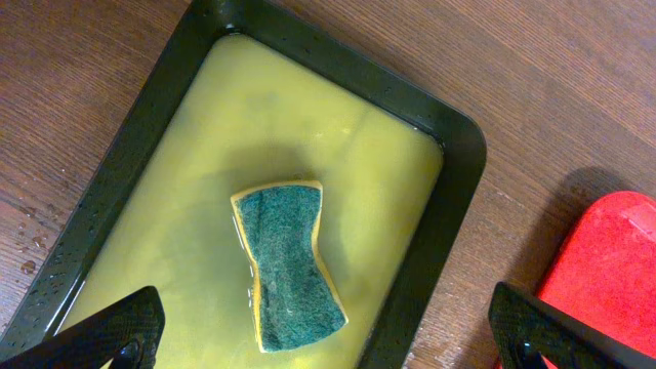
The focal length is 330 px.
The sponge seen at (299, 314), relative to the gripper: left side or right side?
left

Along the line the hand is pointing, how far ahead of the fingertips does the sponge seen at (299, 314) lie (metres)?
~0.063 metres

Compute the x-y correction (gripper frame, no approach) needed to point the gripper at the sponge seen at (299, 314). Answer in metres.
left by 0.016 metres, down by 0.073 metres

